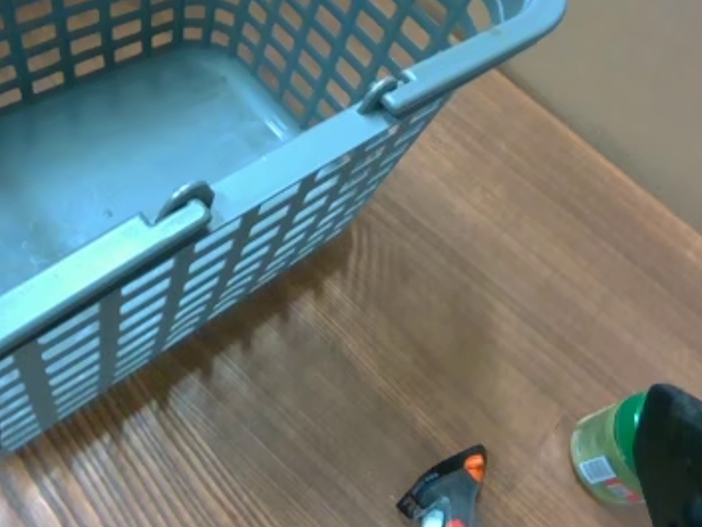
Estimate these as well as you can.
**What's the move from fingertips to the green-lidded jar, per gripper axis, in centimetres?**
right: 20.3 cm, down: 28.1 cm, forward: 26.0 cm

